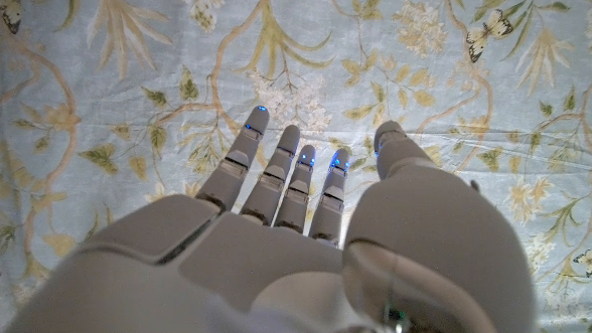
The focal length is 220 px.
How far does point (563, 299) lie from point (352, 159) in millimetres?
661

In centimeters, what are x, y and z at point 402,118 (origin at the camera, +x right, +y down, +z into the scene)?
(18.7, -7.7, 38.6)

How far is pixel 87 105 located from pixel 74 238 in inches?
8.30

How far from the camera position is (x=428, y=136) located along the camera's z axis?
0.40 meters

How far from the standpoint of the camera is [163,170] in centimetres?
37.4

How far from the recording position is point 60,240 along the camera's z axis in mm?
388

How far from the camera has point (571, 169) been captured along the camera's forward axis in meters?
0.44

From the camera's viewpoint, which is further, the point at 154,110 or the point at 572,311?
the point at 572,311

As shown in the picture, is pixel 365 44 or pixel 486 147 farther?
pixel 486 147

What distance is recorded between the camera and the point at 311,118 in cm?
37.3

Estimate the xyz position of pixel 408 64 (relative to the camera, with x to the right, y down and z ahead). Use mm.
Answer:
(187, -155, 368)

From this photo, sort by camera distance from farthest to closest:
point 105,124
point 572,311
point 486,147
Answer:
point 572,311, point 486,147, point 105,124

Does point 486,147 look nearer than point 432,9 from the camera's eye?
No

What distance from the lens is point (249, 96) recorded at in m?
0.36

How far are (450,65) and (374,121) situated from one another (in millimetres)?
154

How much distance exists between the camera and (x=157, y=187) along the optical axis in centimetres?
37.9

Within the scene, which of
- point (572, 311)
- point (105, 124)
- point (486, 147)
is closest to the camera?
point (105, 124)

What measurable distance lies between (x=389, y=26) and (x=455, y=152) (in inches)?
9.53

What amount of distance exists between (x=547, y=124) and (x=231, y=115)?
589mm

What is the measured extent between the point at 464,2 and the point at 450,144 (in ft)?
0.70

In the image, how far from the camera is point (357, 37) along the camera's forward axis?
35.3cm

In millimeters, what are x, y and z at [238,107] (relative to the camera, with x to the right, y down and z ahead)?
(-90, -86, 361)

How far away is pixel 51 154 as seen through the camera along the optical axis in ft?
1.17
